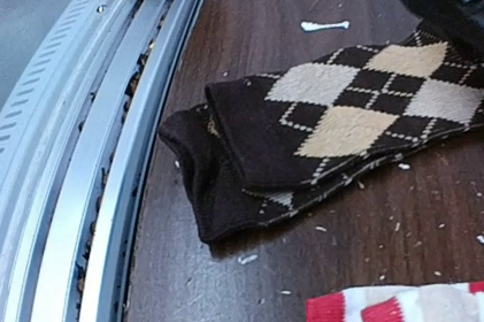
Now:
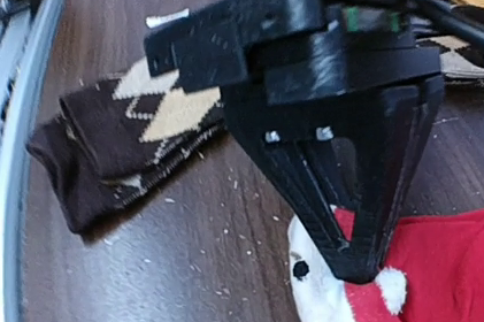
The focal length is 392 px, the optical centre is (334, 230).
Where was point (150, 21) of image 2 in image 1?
[306, 25]
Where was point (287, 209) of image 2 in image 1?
[451, 266]
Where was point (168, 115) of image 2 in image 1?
[330, 132]
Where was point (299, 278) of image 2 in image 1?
moved
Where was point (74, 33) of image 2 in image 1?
[218, 21]
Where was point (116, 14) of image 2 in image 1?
[267, 10]
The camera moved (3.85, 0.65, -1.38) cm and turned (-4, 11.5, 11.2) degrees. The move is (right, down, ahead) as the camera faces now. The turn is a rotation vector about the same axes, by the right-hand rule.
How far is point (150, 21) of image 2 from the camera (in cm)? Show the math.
In image 1: (306, 25)
Lens distortion: too large to triangulate
Depth ≈ 23.0 cm
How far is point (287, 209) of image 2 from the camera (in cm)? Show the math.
In image 1: (451, 266)
Lens distortion: small
Without the rotation = (451, 266) rotated by (4, -11.5, -11.2) degrees = (371, 223)
Parallax in x = 371 - 287 = 84 px
Pixels from centre = 371 - 334 = 37 px
Depth = (focal length × move right - pixels from centre × move ahead) / parallax = (392 × 3.85 - 37 × (-1.38)) / 84 = (1509.2 - (-51.06)) / 84 = 1560.26 / 84 = 18.6 cm
